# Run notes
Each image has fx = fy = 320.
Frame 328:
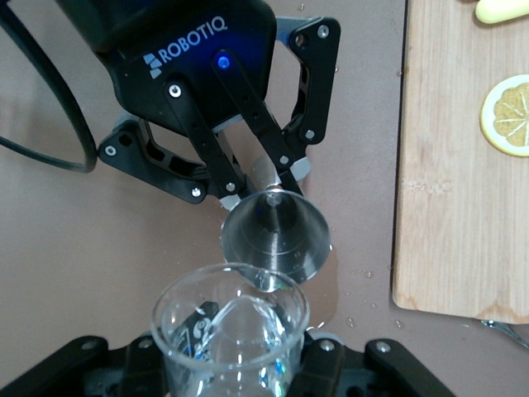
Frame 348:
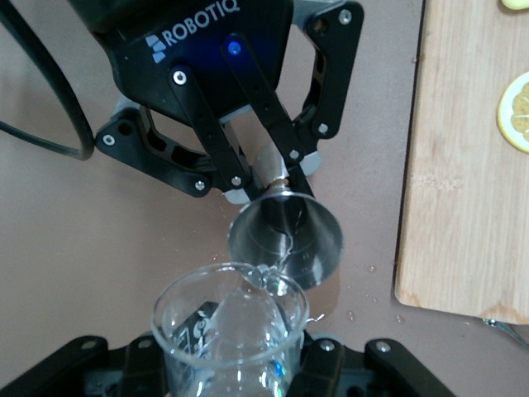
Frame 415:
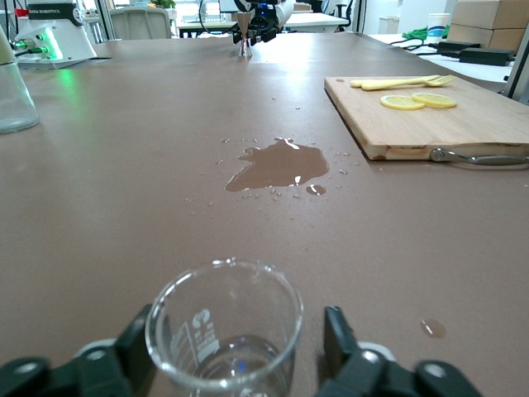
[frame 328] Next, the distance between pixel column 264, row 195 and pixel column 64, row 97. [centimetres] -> It's about 9.6 cm.
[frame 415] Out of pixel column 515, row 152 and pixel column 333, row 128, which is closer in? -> Looks like pixel column 515, row 152.
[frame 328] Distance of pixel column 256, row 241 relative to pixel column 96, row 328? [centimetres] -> That's roughly 24.6 cm.
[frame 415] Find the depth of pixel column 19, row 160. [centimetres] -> Roughly 35.3 cm from the viewpoint.
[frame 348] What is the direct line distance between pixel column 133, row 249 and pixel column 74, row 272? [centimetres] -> That's roughly 7.1 cm.
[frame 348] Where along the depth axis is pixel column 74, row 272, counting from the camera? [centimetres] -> About 31.7 cm from the camera.
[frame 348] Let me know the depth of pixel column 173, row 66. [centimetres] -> That's 12.1 cm.
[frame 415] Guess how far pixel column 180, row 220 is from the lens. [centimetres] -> 24.6 cm, roughly.
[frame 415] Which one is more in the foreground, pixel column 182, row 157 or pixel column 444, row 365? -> Pixel column 444, row 365, I think.
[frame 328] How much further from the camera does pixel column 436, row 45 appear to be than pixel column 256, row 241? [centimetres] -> Something like 8.5 cm.
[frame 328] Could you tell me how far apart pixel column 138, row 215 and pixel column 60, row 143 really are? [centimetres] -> About 13.0 cm apart.
